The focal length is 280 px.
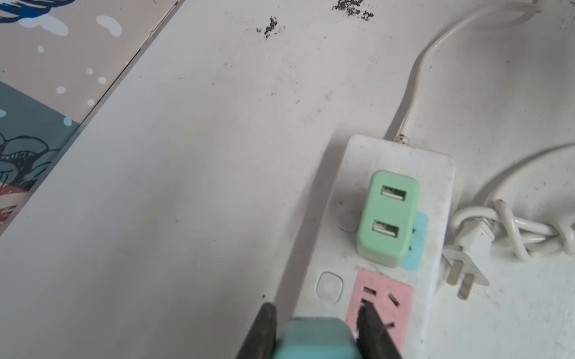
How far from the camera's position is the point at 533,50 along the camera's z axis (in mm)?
217

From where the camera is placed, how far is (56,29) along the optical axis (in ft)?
1.060

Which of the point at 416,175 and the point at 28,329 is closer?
the point at 416,175

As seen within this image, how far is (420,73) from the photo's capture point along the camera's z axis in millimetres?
231

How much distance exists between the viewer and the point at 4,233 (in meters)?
0.322

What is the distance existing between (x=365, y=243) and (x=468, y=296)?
0.280 feet

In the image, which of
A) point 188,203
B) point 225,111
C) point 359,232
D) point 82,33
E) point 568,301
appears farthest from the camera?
point 82,33

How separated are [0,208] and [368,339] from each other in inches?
16.97

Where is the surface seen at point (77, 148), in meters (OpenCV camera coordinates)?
(-0.226, -0.033, 0.333)

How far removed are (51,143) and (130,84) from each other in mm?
114

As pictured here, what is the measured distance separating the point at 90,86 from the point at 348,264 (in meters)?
0.371

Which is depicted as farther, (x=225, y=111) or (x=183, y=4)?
(x=183, y=4)

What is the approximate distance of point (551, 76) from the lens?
0.206 m

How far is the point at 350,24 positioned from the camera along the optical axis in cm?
28.1

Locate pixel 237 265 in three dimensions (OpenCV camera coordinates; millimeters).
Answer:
(-38, 63, 238)

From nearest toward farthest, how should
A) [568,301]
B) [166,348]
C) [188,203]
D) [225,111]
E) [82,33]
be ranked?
1. [568,301]
2. [166,348]
3. [188,203]
4. [225,111]
5. [82,33]

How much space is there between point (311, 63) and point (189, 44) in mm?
157

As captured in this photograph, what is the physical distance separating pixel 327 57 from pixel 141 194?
0.219m

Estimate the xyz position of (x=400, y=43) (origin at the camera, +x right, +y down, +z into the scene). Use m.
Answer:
(0.110, -0.124, 0.257)

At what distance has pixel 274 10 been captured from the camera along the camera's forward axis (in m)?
0.319

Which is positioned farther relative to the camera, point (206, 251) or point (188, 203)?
point (188, 203)

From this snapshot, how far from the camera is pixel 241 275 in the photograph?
0.769 feet

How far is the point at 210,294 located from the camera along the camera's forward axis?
9.33 inches
